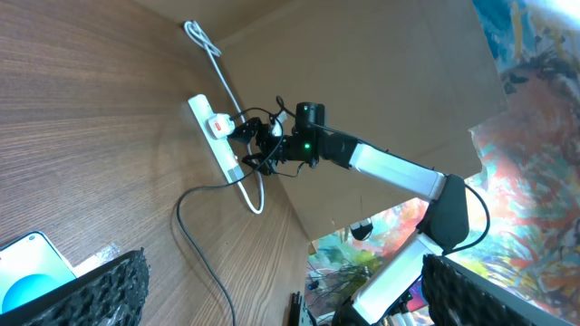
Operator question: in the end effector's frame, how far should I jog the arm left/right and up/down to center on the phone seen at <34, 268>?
left: 19.5 cm, down: 9.8 cm
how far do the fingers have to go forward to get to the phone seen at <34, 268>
approximately 9.4 cm
